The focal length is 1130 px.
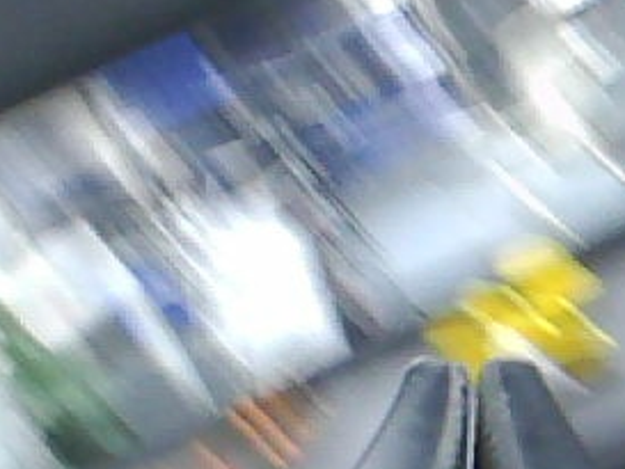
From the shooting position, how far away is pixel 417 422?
0.331ft

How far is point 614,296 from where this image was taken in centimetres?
141.7

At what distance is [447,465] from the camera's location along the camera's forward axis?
0.09 m

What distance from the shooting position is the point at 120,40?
0.74 m

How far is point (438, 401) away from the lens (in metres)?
0.10

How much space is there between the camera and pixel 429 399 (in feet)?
0.35

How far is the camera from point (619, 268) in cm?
150.9
